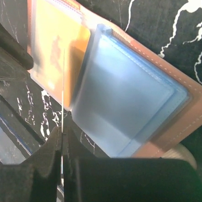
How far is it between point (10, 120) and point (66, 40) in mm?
321

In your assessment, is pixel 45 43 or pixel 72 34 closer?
pixel 72 34

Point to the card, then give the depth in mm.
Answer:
[62, 83], 177 mm

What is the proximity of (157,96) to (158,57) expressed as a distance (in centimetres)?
2.2

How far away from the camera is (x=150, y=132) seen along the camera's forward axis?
0.134 meters

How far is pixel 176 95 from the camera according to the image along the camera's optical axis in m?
0.111

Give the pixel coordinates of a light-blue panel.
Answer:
(128,106)

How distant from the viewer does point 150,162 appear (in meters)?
0.035

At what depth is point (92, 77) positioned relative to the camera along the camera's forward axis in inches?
5.81

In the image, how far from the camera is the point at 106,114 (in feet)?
0.509

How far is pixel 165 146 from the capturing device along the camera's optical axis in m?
0.137

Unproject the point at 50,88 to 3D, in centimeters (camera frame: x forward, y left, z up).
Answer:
(19.5, 5.1, 1.3)

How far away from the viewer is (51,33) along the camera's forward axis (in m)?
0.154

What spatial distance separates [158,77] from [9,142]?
1.596 feet

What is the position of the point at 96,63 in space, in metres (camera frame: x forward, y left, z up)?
(0.138, 0.003, 0.026)

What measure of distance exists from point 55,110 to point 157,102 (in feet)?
0.475

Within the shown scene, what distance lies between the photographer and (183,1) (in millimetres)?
100

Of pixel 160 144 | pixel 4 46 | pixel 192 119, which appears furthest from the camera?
pixel 4 46

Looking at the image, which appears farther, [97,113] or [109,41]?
[97,113]
